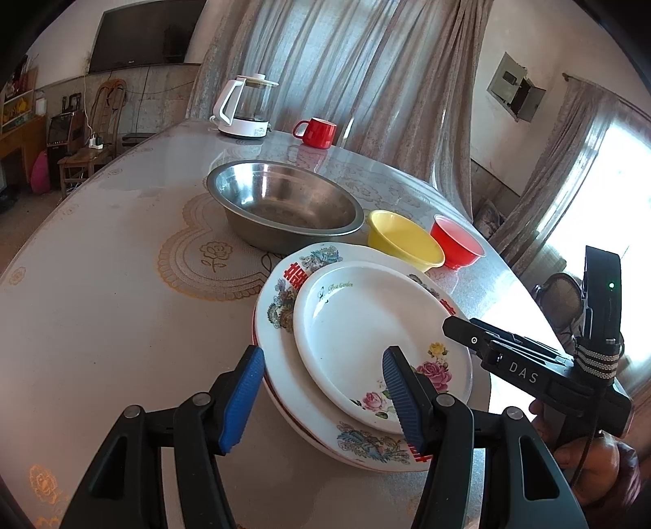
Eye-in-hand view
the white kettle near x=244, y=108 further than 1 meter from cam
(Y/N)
N

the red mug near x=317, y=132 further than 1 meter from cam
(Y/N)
N

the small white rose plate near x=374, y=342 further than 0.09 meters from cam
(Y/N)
Y

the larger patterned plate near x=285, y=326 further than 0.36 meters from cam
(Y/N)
N

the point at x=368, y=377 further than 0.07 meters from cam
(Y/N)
Y

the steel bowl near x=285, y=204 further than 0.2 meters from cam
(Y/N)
Y

